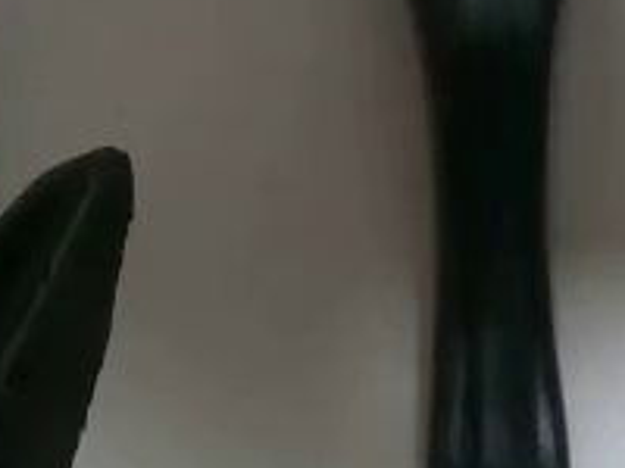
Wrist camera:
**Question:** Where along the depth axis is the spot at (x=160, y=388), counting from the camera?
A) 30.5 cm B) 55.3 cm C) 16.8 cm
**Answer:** C

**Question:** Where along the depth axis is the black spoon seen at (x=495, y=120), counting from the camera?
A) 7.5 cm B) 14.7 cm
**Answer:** B

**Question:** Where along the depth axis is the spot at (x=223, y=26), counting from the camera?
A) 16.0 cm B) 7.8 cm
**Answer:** A

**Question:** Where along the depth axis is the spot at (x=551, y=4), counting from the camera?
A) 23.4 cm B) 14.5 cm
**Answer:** B

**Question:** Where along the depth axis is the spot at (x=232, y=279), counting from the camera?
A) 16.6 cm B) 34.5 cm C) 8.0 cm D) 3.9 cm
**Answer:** A

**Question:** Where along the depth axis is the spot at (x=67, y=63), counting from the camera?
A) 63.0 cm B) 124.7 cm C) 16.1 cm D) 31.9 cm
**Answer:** C

